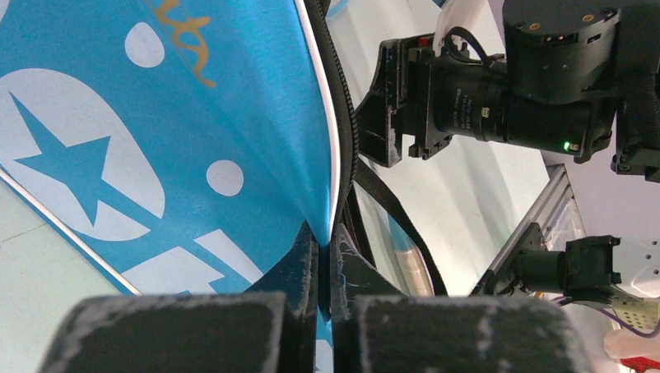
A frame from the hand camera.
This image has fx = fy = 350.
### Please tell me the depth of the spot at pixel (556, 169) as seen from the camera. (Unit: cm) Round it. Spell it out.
Seventy-three centimetres

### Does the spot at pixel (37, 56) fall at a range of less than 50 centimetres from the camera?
Yes

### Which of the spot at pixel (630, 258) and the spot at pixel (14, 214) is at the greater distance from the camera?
The spot at pixel (630, 258)

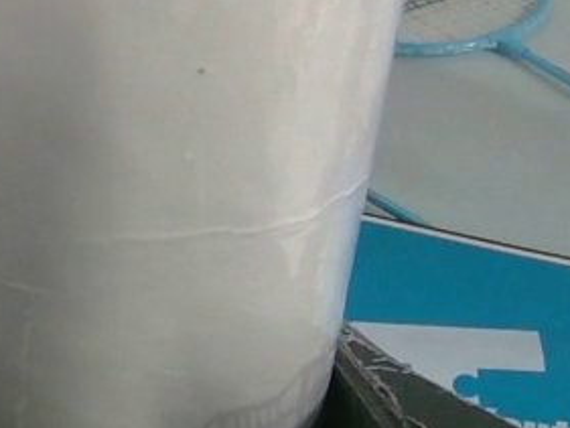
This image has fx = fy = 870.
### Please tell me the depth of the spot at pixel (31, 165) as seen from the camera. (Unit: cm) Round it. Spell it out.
Eight centimetres

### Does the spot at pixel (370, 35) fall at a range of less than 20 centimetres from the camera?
Yes

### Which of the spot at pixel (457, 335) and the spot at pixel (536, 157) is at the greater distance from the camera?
The spot at pixel (536, 157)

